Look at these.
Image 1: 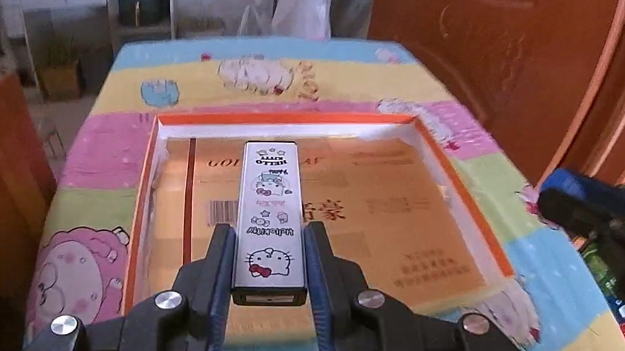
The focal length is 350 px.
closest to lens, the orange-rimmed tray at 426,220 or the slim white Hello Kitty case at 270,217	the slim white Hello Kitty case
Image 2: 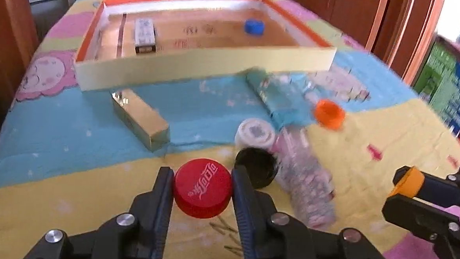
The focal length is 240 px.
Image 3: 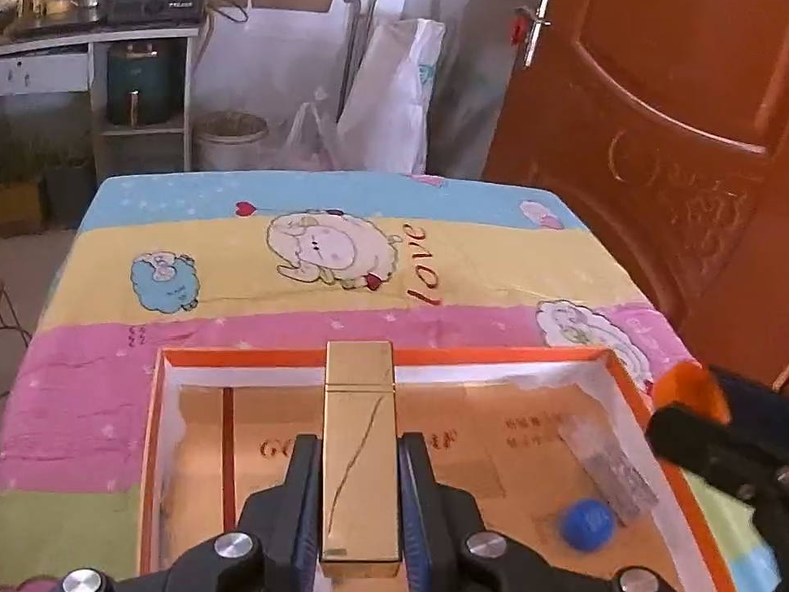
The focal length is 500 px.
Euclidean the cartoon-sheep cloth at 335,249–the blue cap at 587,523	287 mm
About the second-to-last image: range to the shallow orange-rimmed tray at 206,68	239 mm
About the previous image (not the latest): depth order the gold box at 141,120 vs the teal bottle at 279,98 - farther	the teal bottle
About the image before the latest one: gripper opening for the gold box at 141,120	24 mm
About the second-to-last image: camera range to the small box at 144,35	285 mm
